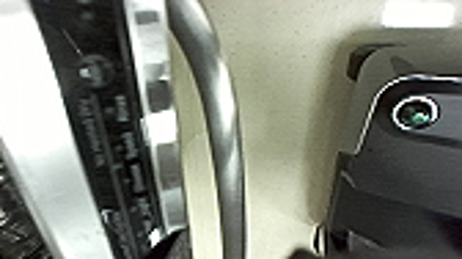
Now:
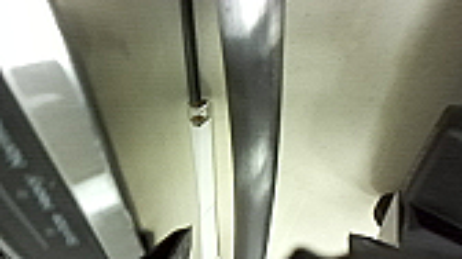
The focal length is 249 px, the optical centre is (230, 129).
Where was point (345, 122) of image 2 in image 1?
[278, 164]
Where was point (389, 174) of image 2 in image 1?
[321, 206]
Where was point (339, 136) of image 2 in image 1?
[276, 176]
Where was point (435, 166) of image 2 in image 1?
[339, 201]
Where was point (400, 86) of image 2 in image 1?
[314, 133]
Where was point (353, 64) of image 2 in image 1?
[276, 116]
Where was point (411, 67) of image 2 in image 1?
[318, 118]
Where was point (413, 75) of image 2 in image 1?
[321, 124]
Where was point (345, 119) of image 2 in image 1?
[278, 162]
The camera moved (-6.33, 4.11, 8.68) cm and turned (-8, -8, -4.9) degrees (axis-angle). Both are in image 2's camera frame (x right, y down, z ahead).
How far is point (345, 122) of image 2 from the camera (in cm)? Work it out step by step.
Same point in image 1: (278, 164)
Lens distortion: small
Corrected for the turn = (278, 164) rotated by (8, 8, 4.9) degrees = (313, 135)
Disparity in x = 313 − 345 = -32 px
Pixels from centre = 313 − 230 = 83 px
Depth = (focal length × move right − pixels from centre × move ahead) / disparity = (249 × (-6.33) − 83 × 8.68) / (-32) = (-1576.17 − 720.44) / (-32) = -2296.61 / (-32) = 71.8 cm
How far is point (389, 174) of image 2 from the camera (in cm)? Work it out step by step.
Same point in image 1: (321, 206)
Lens distortion: small
Corrected for the turn = (321, 206) rotated by (8, 8, 4.9) degrees = (353, 182)
Disparity in x = 353 − 389 = -36 px
Pixels from centre = 353 − 230 = 123 px
Depth = (focal length × move right − pixels from centre × move ahead) / disparity = (249 × (-6.33) − 123 × 8.68) / (-36) = (-1576.17 − 1067.64) / (-36) = -2643.81 / (-36) = 73.4 cm
